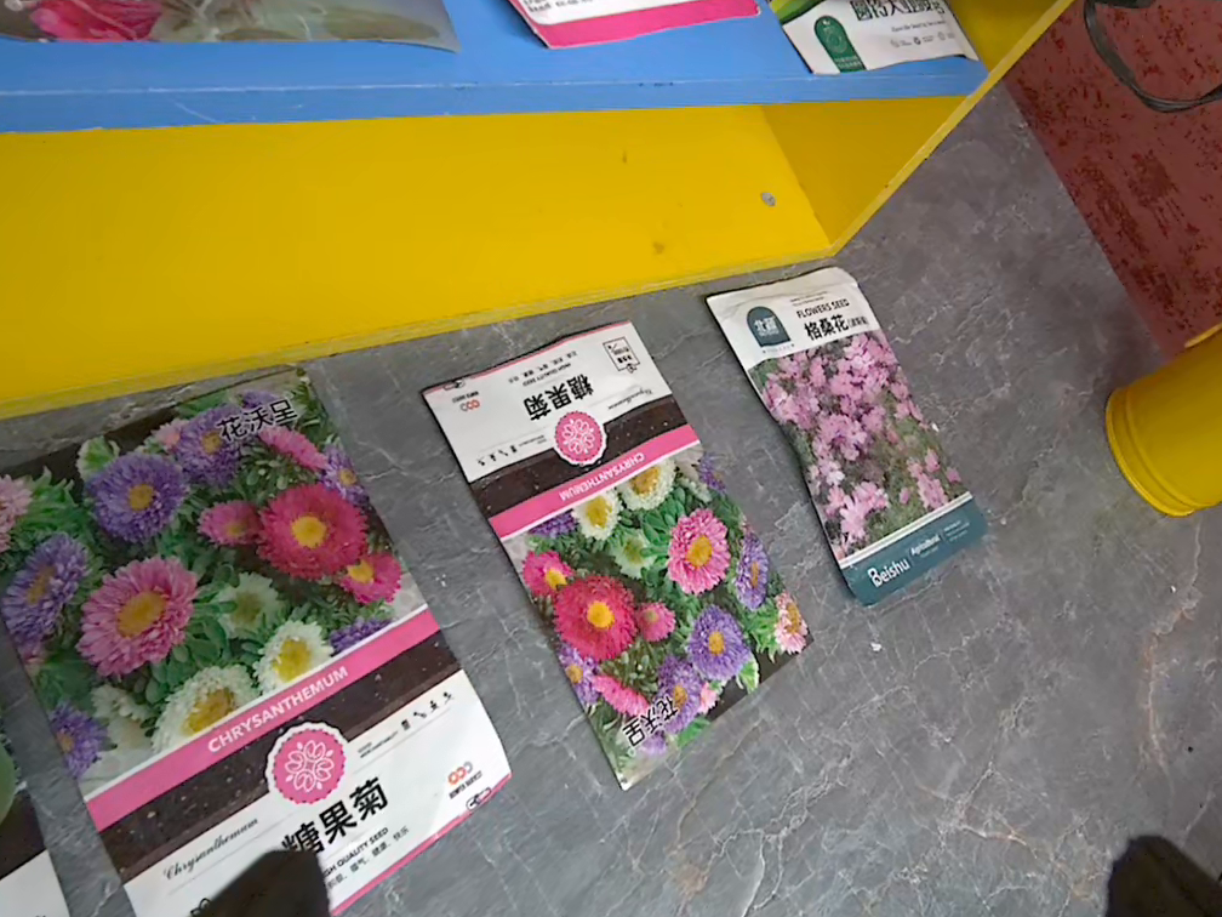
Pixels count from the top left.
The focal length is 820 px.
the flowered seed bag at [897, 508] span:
168 millimetres
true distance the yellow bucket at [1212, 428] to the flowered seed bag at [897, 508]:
221 millimetres
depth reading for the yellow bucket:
499 millimetres
